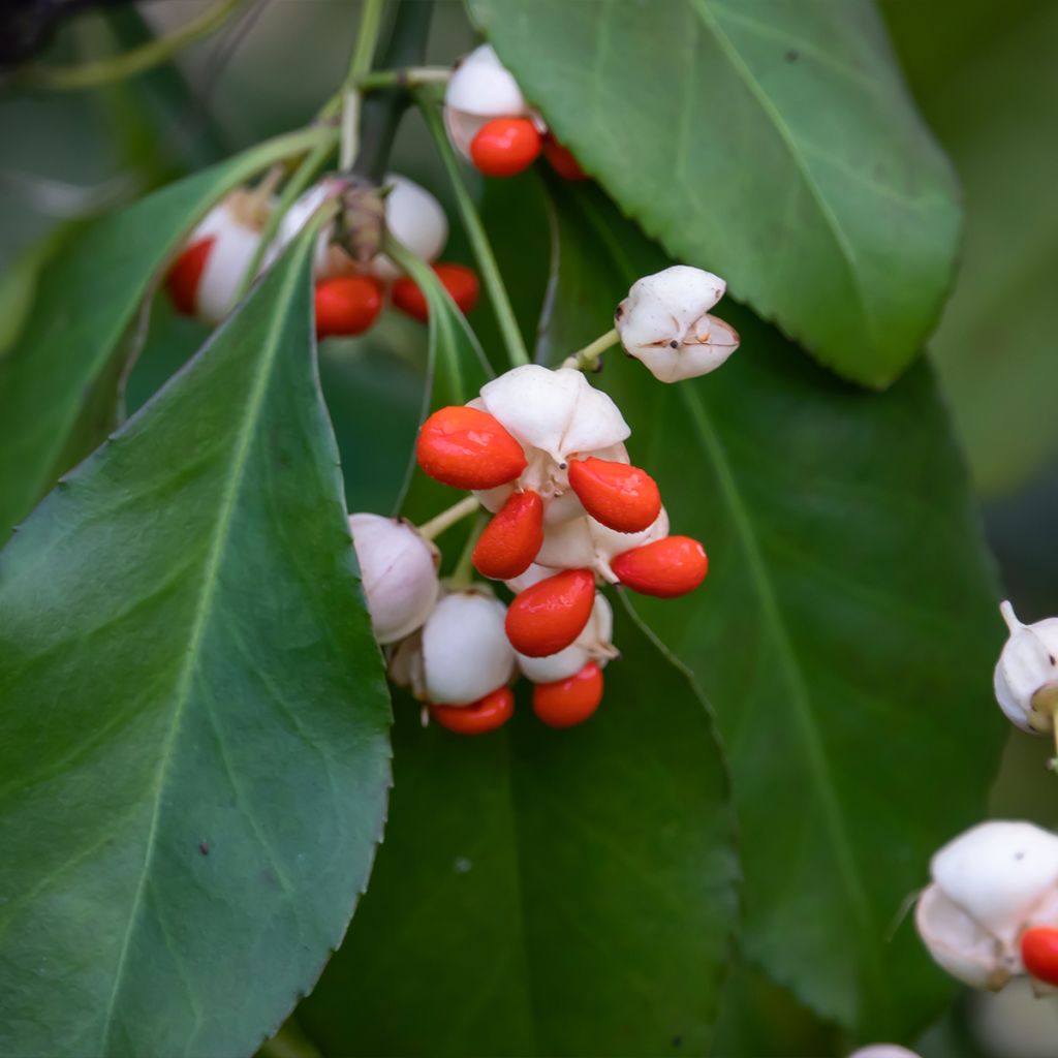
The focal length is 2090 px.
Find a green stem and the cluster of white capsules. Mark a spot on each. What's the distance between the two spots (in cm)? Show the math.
Green stem: at (477, 238), depth ≈ 16.7 cm
Cluster of white capsules: at (537, 530), depth ≈ 13.2 cm
Gap across the image ≈ 2.4 cm
Depth gap = 16.7 - 13.2 = 3.5 cm
Total distance = sqrt(gap across the image^2 + depth gap^2) = sqrt(2.4^2 + 3.5^2) = 4.2 cm
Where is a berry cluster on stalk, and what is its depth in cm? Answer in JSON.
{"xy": [332, 260], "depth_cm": 17.0}
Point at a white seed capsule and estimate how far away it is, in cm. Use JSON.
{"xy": [555, 410], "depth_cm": 13.2}
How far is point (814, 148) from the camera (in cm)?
17.3
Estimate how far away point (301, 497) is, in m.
0.148
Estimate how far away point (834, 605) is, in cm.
18.4
